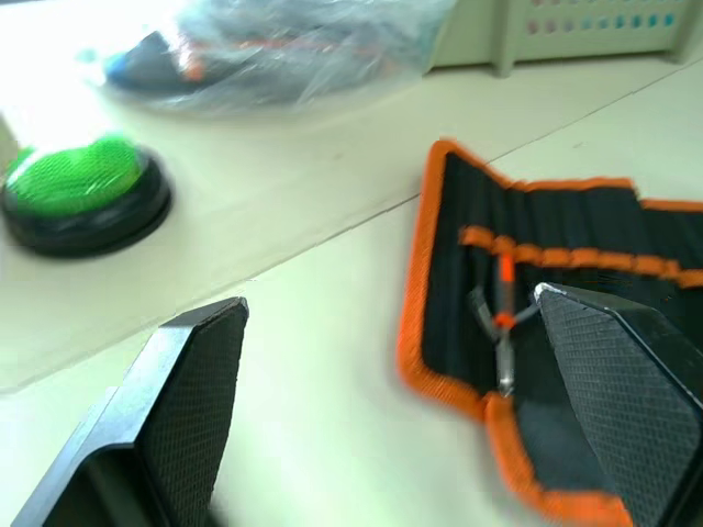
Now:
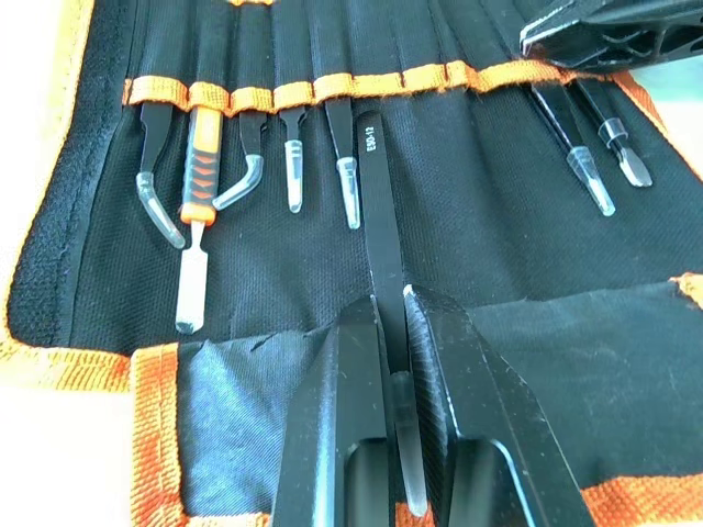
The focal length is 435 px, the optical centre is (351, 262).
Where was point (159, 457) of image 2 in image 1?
[513, 459]
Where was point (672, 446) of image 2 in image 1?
out of view
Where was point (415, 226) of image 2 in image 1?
hidden
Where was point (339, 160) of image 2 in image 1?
hidden
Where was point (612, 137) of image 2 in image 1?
out of view
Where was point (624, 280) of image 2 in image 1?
out of view
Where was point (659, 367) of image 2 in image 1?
out of view
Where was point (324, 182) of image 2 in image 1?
hidden
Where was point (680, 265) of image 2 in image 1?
out of view
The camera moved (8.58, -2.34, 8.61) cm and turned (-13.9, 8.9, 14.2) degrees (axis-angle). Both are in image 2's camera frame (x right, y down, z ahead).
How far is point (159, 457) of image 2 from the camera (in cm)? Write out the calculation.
Match in image 1: (513, 459)
Lens distortion: small
Corrected for the turn = (513, 459) rotated by (13.9, -8.9, -14.2) degrees = (458, 305)
Shift in x = 458 − 159 = 299 px
Pixels from centre = 458 − 351 = 107 px
Depth = (focal length × move right − pixels from centre × move ahead) / shift = (435 × 8.58 − 107 × 8.61) / 299 = (3732.3 − 921.27) / 299 = 2811.03 / 299 = 9.4 cm
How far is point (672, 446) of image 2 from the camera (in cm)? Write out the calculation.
Match in image 1: out of view, so can't triangulate
Depth by eye ≈ 9.9 cm
